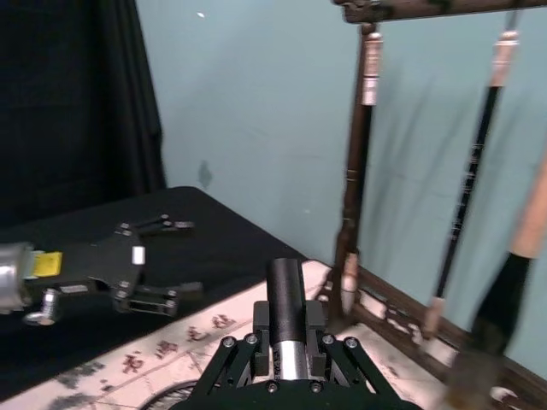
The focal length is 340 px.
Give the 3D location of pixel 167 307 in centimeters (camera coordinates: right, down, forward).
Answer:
(-8.9, 8.8, 28.7)

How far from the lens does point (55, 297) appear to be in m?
0.27

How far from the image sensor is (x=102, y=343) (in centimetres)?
37.7

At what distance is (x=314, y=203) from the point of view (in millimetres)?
512

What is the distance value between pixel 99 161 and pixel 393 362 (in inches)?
33.95

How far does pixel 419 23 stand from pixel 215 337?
15.68 inches

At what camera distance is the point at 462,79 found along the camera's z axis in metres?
0.31

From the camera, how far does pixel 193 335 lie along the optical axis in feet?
1.29

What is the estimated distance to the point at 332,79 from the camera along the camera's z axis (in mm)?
428

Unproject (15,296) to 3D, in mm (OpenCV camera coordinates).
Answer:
(-201, 72, 262)

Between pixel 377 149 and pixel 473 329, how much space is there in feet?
0.76

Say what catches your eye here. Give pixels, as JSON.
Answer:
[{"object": "silver band", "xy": [290, 360]}]

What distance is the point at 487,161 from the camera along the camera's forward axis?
1.037ft

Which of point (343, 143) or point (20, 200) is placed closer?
point (343, 143)

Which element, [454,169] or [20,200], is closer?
[454,169]

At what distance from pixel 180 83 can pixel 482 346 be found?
710 millimetres

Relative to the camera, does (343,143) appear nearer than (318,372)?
No

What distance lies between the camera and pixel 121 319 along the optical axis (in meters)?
0.41
